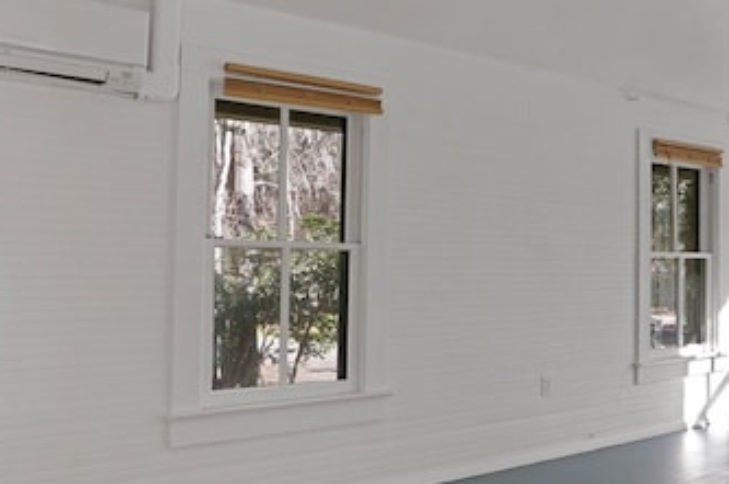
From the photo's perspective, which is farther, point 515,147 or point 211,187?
point 515,147

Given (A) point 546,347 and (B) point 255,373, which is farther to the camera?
(A) point 546,347

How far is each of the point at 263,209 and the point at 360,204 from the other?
0.52 metres

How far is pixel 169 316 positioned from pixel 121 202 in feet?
1.78

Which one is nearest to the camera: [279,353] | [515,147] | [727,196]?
[279,353]

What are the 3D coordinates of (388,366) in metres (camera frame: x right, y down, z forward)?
(0.14, 0.67, 4.16)

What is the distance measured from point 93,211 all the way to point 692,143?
4.27 meters

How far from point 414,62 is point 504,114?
2.28 ft

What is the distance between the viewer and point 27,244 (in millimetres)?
3379

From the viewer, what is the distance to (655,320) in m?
5.44

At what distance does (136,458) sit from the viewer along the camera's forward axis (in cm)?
355

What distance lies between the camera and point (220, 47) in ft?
12.3

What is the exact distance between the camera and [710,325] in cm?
577

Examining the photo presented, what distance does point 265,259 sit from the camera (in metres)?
3.95

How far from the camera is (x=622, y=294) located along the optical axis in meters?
5.18

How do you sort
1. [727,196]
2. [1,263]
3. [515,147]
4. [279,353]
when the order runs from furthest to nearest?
[727,196]
[515,147]
[279,353]
[1,263]

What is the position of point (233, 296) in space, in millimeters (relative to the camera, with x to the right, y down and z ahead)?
(-620, 267, 3865)

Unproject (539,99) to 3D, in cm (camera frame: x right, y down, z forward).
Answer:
(112, -91, 478)

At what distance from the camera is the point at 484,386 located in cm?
451

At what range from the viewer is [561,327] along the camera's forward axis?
4.85 m

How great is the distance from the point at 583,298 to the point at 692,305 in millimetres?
1366

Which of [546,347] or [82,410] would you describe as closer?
[82,410]

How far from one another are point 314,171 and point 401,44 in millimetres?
864
